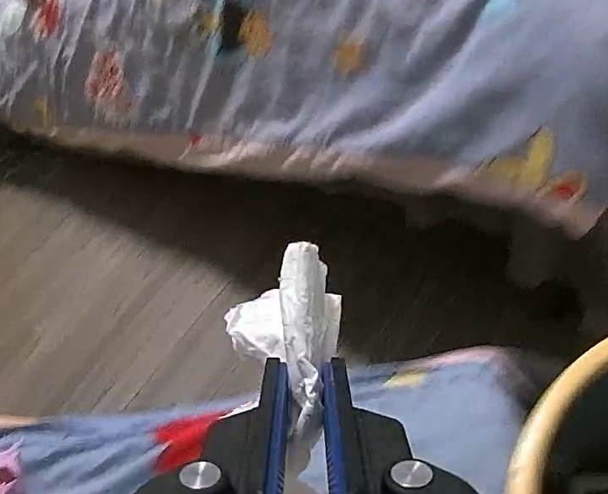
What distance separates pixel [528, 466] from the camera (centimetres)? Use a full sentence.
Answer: Pixel [528, 466] sits 26.9 cm from the camera.
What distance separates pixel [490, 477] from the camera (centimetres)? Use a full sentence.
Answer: Pixel [490, 477] sits 29.5 cm from the camera.
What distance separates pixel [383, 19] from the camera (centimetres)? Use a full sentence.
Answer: Pixel [383, 19] sits 43.0 cm from the camera.
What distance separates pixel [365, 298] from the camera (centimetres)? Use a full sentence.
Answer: Pixel [365, 298] sits 73.6 cm from the camera.
